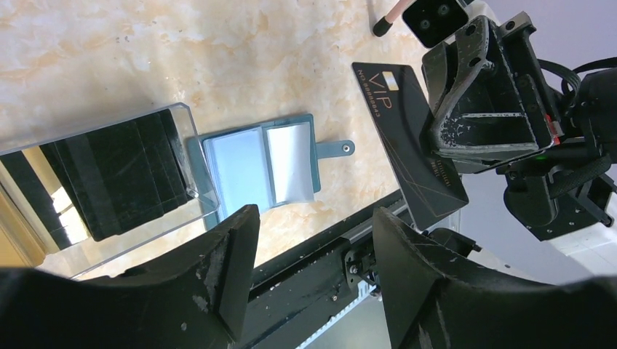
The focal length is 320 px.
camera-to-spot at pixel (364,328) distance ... 57 cm
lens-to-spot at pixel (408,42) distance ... 52 cm
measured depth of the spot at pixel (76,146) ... 23 cm
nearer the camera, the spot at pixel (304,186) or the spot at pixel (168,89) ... the spot at pixel (168,89)
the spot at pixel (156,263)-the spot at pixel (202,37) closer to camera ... the spot at pixel (156,263)
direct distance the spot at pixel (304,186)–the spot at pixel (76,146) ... 22 cm
